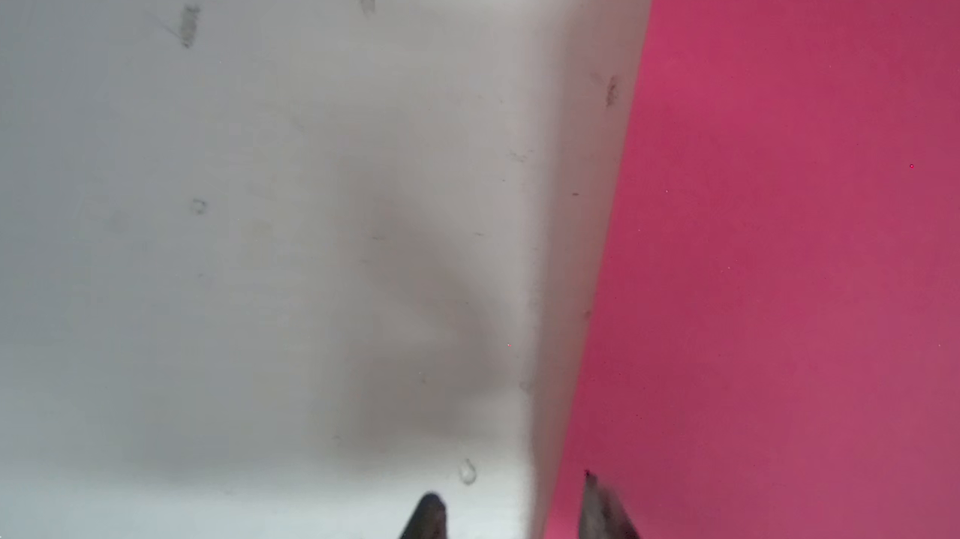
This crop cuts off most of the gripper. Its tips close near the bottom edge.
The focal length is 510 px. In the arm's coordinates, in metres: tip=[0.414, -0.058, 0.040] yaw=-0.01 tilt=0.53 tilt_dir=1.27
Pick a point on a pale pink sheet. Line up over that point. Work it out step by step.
Pale pink sheet: pixel (904, 410)
Going straight down, the gripper lands at: (498, 465)
Offset right in the picture ≈ 0.088 m
Offset up in the picture ≈ 0.013 m
Picture right, in the arm's axes = (cos(yaw), sin(yaw)) = (cos(-0.01), sin(-0.01)) = (1.000, -0.010)
Picture up, in the arm's axes = (-sin(yaw), cos(yaw)) = (0.010, 1.000)
Move = offset right × picture right + offset up × picture up = 0.088 × (1.000, -0.010) + 0.013 × (0.010, 1.000) = (0.088, 0.012) m
Goal = tip + move = (0.414, -0.058) + (0.088, 0.012) = (0.502, -0.046) m
Length of the move = √(0.088² + 0.012²) = 0.089 m
Already lined up (within 0.02 m)? 0.089 ≥ 0.02, so no
